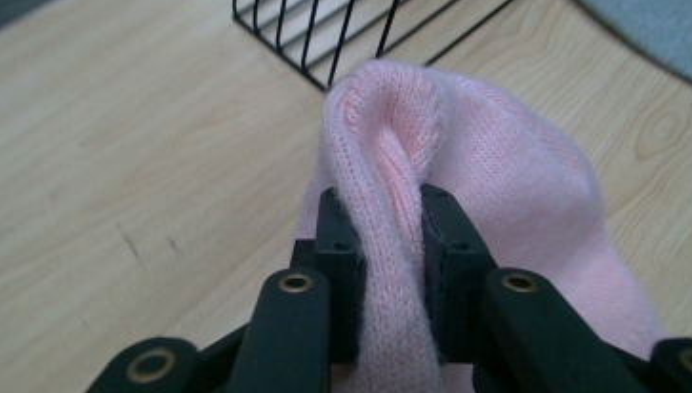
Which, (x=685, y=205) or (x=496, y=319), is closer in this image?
(x=496, y=319)

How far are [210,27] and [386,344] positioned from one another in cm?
33.8

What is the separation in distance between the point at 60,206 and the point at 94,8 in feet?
0.69

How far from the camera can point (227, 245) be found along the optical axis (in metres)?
0.25

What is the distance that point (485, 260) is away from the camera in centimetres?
7.7

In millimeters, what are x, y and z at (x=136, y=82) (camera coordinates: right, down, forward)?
(-165, -89, 322)

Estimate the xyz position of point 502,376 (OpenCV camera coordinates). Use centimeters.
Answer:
(2.6, 3.0, 6.8)

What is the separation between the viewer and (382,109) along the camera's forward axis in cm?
10.5

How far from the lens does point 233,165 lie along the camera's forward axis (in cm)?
27.7

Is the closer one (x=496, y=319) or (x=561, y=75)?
(x=496, y=319)

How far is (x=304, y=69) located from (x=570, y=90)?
188mm

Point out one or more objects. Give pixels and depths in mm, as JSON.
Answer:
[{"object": "pink knitted hat", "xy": [509, 174], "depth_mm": 133}]

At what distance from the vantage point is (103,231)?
0.26 meters

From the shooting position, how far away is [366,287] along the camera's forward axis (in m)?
0.09

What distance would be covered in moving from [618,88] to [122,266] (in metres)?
0.34

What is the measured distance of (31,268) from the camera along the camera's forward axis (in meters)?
0.25

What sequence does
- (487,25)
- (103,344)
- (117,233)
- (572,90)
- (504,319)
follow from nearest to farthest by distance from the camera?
(504,319) < (103,344) < (117,233) < (572,90) < (487,25)

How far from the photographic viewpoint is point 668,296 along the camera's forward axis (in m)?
0.21
